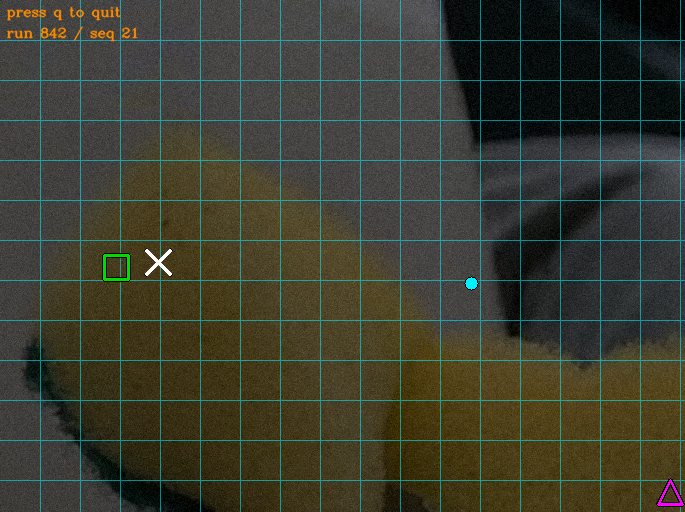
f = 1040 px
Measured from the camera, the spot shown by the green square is 8.6 centimetres away.
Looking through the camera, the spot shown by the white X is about 8.5 centimetres away.
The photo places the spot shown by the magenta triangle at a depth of 10.1 centimetres.
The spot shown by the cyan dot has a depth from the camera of 31.2 centimetres.
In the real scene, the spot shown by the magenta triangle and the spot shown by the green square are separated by 5.6 centimetres, point to point.
